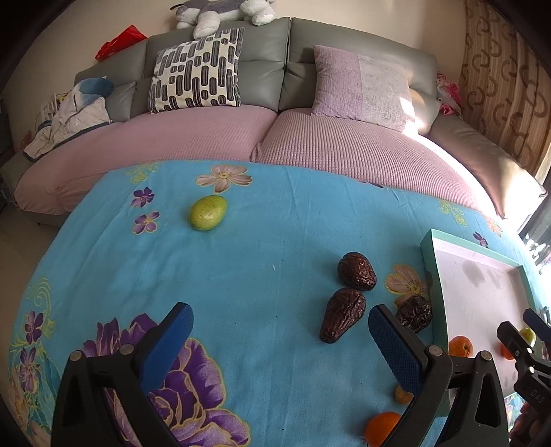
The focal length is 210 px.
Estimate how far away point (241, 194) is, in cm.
29.4
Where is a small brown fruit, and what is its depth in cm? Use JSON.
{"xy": [354, 270], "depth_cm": 19.5}
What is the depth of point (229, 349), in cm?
15.9
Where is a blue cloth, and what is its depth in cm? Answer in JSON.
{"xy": [257, 278], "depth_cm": 20.9}
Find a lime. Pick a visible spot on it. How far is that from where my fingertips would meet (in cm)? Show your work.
Where the fingertips would meet: pixel (278, 297), depth ≈ 13.1 cm
Lime: pixel (207, 213), depth ≈ 23.2 cm
Forward = object depth - fingertip depth = 23.2 - 13.1 = 10.1 cm
Right of the fingertips ≈ -8.2 cm
Down from the fingertips ≈ -6.8 cm
Distance = sqrt(forward^2 + right^2 + down^2) = sqrt(10.1^2 + (-8.2)^2 + (-6.8)^2) = 14.7 cm
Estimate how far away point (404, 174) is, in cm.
39.6
